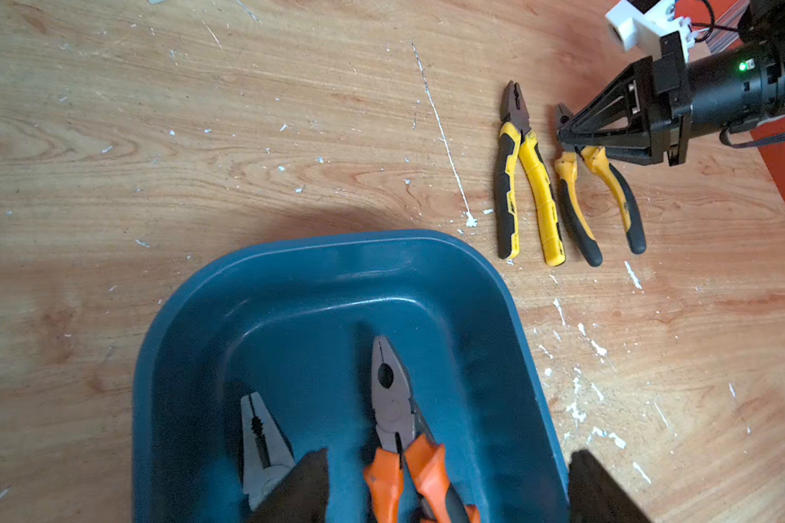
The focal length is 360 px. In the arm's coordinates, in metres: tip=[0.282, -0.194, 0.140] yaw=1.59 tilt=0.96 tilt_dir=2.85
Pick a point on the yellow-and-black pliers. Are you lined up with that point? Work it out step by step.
Yellow-and-black pliers: at (591, 155)
Spot straight below the gripper: (355, 453)
Error right in the image ≈ 0.194 m
Error up in the image ≈ 0.234 m
Image right, in the arm's axes = (cos(yaw), sin(yaw)) = (cos(1.59), sin(1.59)) = (-0.019, 1.000)
Image up, in the arm's axes = (-sin(yaw), cos(yaw)) = (-1.000, -0.019)
Move = error right × image right + error up × image up = 0.194 × (-0.019, 1.000) + 0.234 × (-1.000, -0.019) = (-0.238, 0.190) m
Target = tip + move = (0.282, -0.194) + (-0.238, 0.190) = (0.044, -0.004) m
Length of the move = √((-0.238)² + 0.190²) = 0.305 m
Lined up (within 0.02 m)? 0.305 ≥ 0.02, so no
